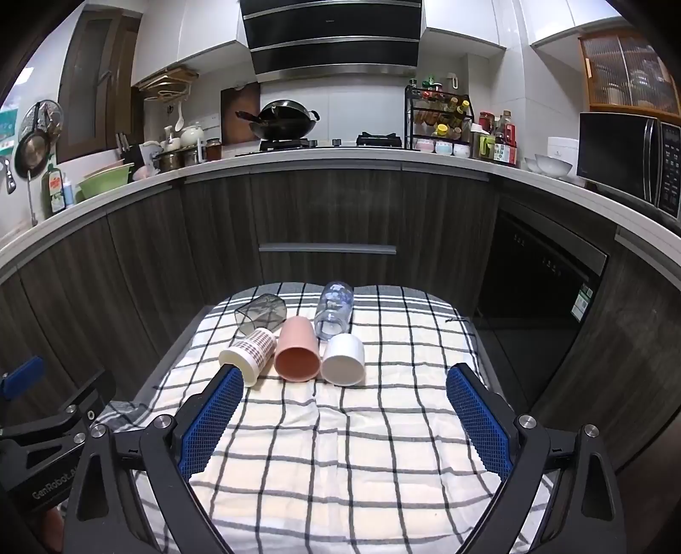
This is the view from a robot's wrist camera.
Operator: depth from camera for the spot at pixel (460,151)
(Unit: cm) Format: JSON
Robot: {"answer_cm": 105.6}
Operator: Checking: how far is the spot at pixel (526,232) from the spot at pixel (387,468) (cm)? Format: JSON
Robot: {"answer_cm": 80.0}
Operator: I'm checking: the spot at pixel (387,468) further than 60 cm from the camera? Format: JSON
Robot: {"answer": false}
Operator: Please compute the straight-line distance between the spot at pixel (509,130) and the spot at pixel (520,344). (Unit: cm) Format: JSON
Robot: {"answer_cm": 85.2}
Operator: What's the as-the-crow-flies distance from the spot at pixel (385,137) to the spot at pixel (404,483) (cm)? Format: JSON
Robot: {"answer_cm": 122.1}
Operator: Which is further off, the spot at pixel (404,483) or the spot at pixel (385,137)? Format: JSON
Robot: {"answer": "spot at pixel (385,137)"}
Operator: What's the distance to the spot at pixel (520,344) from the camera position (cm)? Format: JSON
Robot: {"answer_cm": 72.7}
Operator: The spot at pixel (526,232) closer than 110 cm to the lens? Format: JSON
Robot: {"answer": true}
